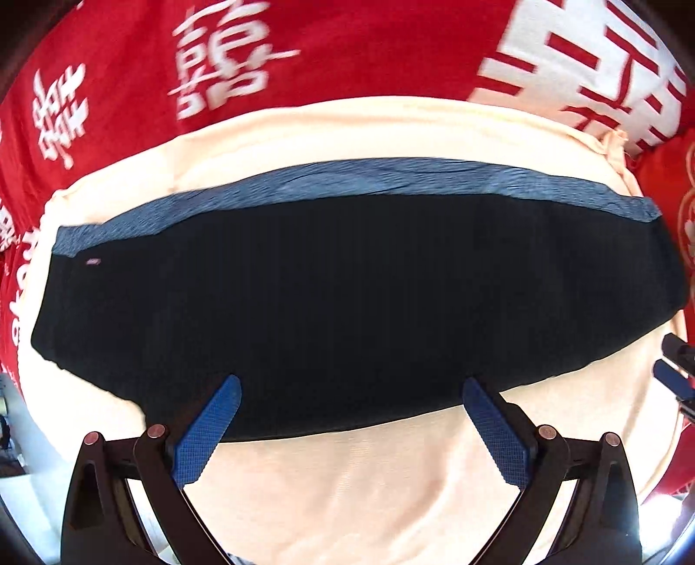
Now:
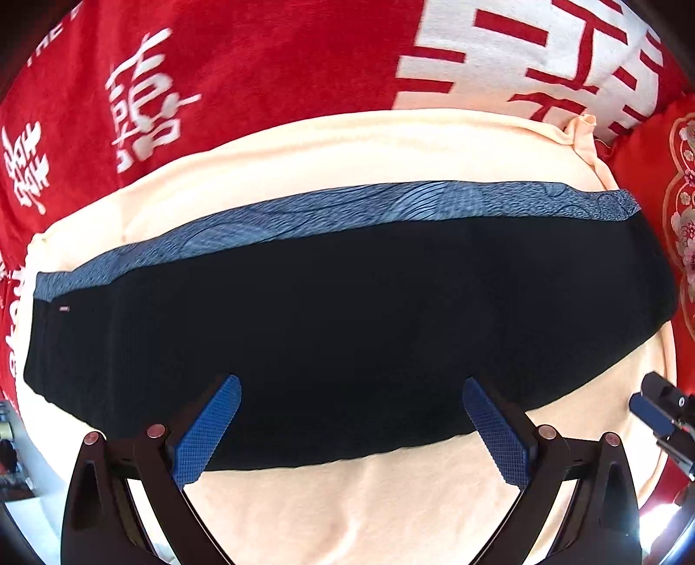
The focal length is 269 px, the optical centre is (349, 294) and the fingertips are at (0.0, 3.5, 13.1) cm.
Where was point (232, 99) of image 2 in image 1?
[332, 62]
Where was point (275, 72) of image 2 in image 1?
[379, 47]
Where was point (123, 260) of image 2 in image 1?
[184, 206]
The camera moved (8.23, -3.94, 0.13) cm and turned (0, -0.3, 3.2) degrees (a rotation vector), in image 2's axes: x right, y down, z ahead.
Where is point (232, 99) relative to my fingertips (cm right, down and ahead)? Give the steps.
Same point in image 1: (332, 62)
Lens distortion: too large to triangulate
Depth ≈ 18.5 cm
Right of the camera ≈ -11.0 cm
Down from the camera ≈ -18.4 cm
Offset = (right, down, depth) - fingertips = (-11.0, -18.4, 18.5) - (0.0, 3.5, 13.1) = (-11.0, -21.9, 5.4) cm
Is that point where the fingertips would close? no
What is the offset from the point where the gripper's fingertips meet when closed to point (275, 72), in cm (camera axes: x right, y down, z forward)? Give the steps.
Same point in image 1: (379, 47)
Lens distortion: too large to triangulate
Depth ≈ 16.9 cm
Right of the camera ≈ -6.5 cm
Down from the camera ≈ -19.5 cm
Offset = (right, down, depth) - fingertips = (-6.5, -19.5, 16.9) - (0.0, 3.5, 13.1) = (-6.5, -23.0, 3.8) cm
Is that point where the fingertips would close? no
